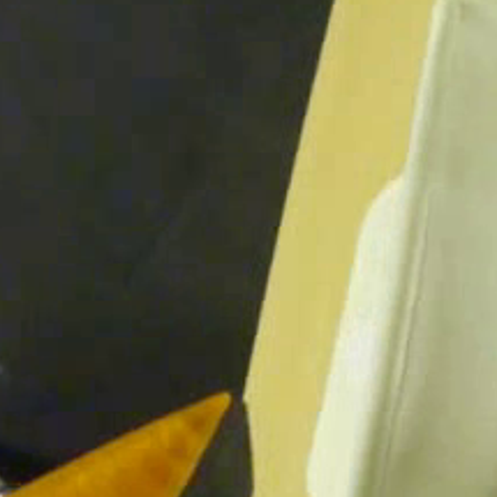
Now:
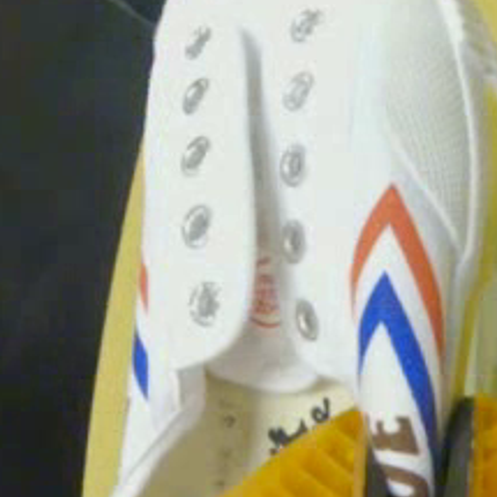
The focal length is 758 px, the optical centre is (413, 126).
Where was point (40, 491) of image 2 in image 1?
hidden
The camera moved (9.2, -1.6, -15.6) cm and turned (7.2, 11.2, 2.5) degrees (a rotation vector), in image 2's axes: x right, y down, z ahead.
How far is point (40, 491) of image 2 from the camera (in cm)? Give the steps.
In image 1: hidden, so can't triangulate
Estimated depth ≈ 92.3 cm
